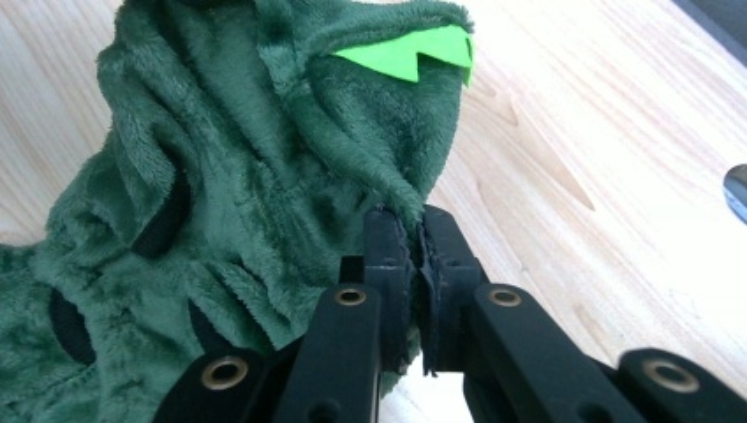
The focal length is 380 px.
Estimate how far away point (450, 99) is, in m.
0.094
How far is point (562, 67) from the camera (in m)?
0.272
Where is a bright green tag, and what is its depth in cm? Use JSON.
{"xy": [388, 57], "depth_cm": 9.1}
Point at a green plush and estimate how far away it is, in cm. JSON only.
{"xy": [270, 136], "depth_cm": 12.0}
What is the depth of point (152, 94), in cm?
11.9
